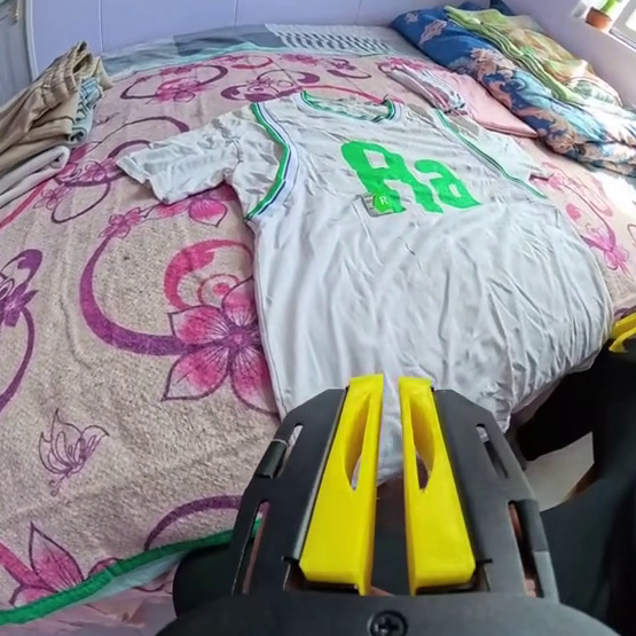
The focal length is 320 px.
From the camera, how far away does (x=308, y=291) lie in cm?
41.3

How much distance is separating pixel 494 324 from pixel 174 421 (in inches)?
17.22

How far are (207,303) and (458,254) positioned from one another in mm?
376

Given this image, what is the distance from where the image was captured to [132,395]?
0.32 m

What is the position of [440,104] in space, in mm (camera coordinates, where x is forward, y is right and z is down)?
(880, 341, -700)

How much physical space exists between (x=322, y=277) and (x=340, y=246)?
6.8 centimetres

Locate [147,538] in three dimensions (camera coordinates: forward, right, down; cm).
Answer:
(26.7, -19.4, 21.2)

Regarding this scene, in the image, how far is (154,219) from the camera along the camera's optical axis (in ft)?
1.60

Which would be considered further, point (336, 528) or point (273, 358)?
point (273, 358)

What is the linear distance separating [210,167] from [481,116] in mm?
891

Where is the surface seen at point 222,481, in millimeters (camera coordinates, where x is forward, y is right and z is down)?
(295, -103, 157)

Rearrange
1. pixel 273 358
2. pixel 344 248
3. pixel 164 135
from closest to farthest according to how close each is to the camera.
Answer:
pixel 273 358 < pixel 344 248 < pixel 164 135

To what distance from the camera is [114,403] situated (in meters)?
0.32

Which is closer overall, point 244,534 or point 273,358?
point 244,534

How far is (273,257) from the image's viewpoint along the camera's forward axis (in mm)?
441

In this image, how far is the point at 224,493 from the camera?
0.956 ft

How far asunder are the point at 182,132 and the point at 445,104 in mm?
762

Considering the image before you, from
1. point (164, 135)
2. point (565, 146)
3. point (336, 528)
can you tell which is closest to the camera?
point (336, 528)

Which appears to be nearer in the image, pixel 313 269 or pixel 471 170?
pixel 313 269

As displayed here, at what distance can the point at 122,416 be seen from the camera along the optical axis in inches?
12.21

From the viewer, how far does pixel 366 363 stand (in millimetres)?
366

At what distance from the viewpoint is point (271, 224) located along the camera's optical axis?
481mm

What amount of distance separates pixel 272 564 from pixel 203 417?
290mm
